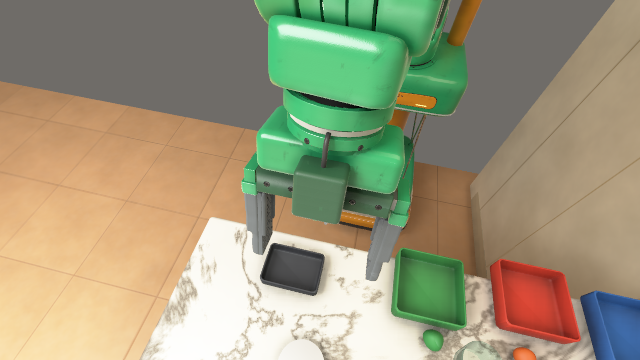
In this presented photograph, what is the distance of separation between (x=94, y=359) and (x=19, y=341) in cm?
32.1

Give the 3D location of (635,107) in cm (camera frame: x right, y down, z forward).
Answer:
(79.6, -18.3, 75.8)

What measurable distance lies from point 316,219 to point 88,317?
1.521 metres

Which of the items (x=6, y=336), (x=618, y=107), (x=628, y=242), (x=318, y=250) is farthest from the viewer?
(x=6, y=336)

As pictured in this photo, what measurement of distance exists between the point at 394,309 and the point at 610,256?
65.6cm

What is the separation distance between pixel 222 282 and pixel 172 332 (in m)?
0.100

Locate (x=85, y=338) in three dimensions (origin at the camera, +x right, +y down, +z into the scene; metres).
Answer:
(-0.935, 0.632, 1.198)

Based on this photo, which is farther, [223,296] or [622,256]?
[622,256]

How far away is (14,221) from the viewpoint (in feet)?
4.848

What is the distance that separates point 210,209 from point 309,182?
1498mm

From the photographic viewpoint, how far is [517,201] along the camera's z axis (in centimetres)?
119.5

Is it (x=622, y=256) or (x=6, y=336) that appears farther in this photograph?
(x=6, y=336)

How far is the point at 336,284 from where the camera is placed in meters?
0.523

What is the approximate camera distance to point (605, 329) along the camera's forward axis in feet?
1.519

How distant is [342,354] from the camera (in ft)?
1.514

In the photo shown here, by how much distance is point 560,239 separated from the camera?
921mm

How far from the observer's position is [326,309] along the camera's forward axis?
0.498 meters

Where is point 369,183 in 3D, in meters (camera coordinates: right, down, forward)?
(0.032, 0.002, 0.192)

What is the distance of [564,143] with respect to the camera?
3.254ft

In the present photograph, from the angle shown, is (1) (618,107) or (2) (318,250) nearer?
(2) (318,250)

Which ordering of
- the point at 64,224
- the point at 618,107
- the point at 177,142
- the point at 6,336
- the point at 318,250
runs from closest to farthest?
the point at 318,250, the point at 618,107, the point at 6,336, the point at 64,224, the point at 177,142

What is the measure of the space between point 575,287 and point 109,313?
5.446ft

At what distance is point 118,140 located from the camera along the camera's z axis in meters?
1.804
